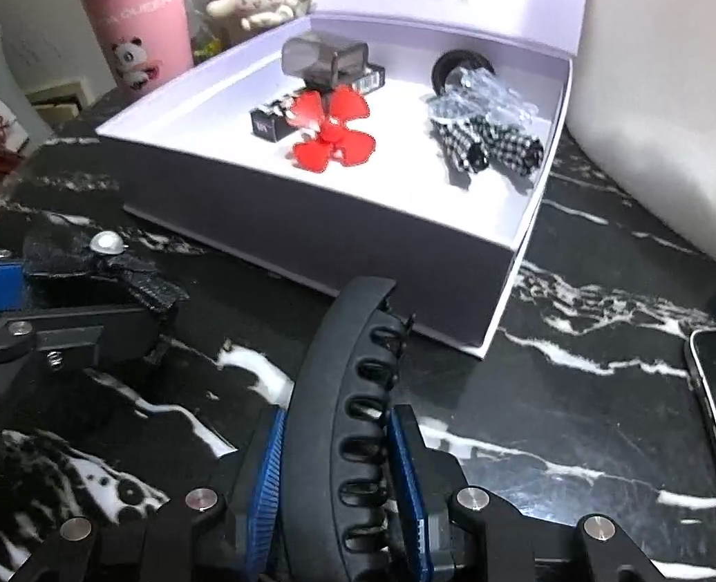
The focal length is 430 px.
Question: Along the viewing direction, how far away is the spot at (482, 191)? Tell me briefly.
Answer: The spot at (482, 191) sits 0.227 m from the camera.

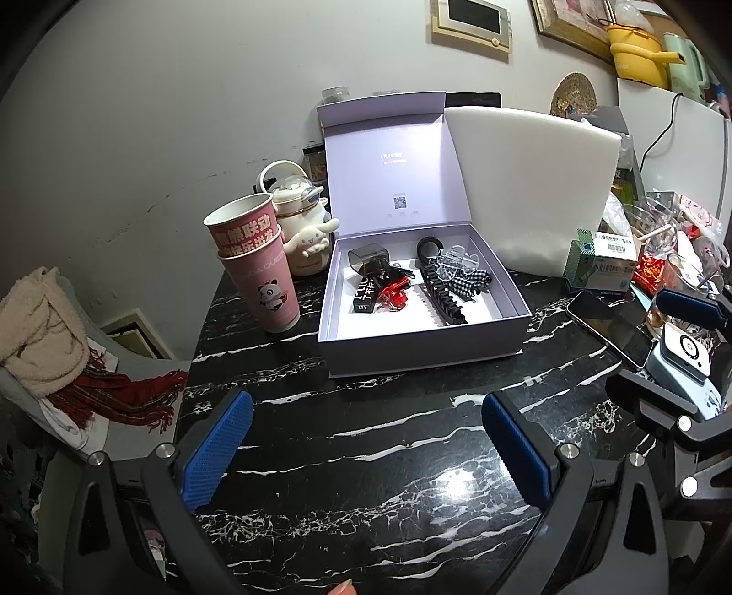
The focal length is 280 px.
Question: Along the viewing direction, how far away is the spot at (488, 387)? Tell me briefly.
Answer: The spot at (488, 387) sits 0.265 m from the camera.

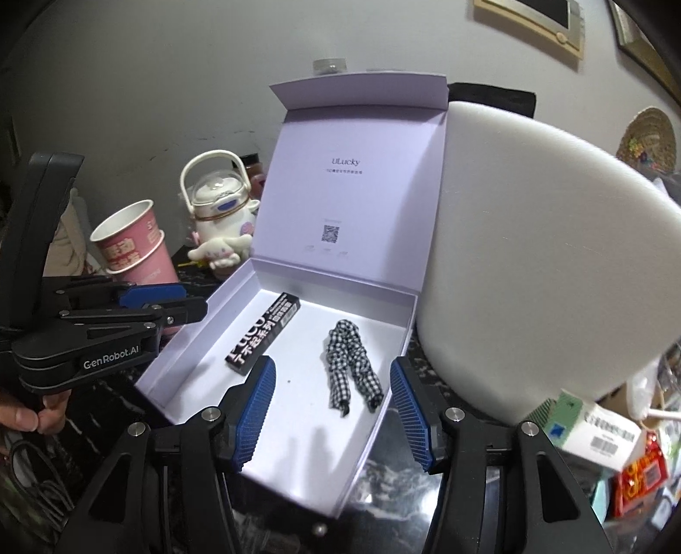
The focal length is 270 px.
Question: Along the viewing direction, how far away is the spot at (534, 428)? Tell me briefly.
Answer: The spot at (534, 428) sits 0.060 m from the camera.

